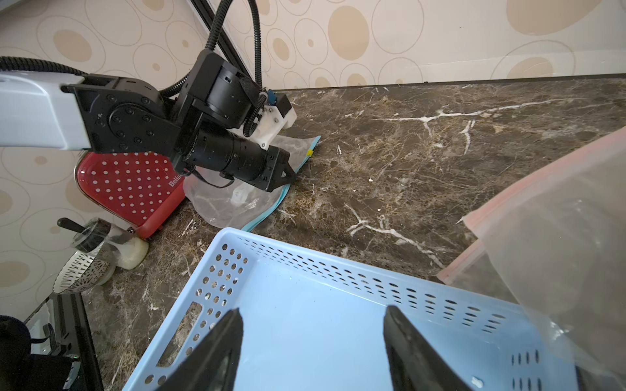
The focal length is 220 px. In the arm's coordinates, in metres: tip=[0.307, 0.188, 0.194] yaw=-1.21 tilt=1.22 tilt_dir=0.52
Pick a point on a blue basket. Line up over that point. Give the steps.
Blue basket: pixel (311, 300)
Going straight down, the gripper lands at: (380, 366)
Error right in the picture ≈ -0.075 m
Error up in the picture ≈ 0.066 m
Picture right, in the arm's axes = (cos(yaw), sin(yaw)) = (cos(-1.21), sin(-1.21)) = (0.353, -0.936)
Picture up, in the arm's axes = (-sin(yaw), cos(yaw)) = (0.936, 0.353)
Move = error right * picture right + error up * picture up = -0.075 * (0.353, -0.936) + 0.066 * (0.936, 0.353) = (0.035, 0.093) m
Goal = tip + move = (0.307, 0.188) + (0.035, 0.093) = (0.342, 0.281) m
Length of the move = sqrt(0.035^2 + 0.093^2) = 0.099 m
Lined up before moving (within 0.02 m)? 0.099 >= 0.02, so no
